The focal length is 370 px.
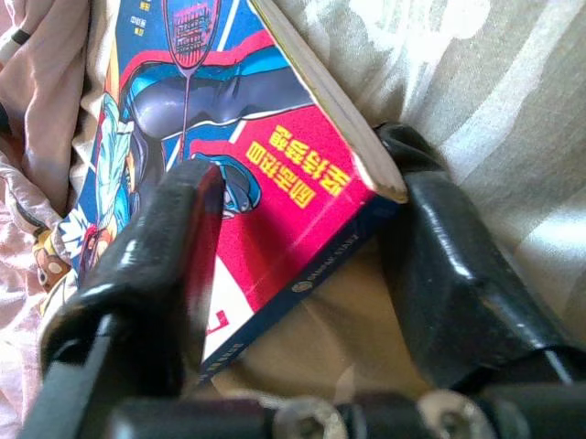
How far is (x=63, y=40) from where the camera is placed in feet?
0.821

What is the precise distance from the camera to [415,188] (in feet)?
0.241

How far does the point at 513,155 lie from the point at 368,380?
63 mm

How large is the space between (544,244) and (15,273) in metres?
0.348

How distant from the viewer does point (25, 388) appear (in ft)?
0.924

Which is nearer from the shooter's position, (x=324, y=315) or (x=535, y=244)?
(x=535, y=244)

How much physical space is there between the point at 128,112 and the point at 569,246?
18.2 centimetres

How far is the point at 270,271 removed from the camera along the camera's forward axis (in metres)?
0.093

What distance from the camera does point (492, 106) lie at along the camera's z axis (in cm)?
7.6

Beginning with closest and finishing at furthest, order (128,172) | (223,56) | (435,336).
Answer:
1. (435,336)
2. (223,56)
3. (128,172)

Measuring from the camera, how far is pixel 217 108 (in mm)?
121

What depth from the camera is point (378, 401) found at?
5.3 centimetres

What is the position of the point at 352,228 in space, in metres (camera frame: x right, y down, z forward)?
(0.013, 0.003, 0.075)

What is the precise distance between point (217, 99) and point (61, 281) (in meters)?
0.207

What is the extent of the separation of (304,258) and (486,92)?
0.173 ft

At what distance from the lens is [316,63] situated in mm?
102

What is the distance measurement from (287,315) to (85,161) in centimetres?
21.3

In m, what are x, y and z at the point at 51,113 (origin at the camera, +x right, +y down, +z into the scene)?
(-0.170, -0.072, 0.261)

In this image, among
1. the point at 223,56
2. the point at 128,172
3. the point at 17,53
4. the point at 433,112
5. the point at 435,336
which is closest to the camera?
the point at 435,336

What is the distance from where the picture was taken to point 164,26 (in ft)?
0.501

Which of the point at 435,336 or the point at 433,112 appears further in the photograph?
the point at 433,112

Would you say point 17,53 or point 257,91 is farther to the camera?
point 17,53

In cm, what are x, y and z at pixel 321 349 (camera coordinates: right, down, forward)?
(0.9, 3.7, 10.1)
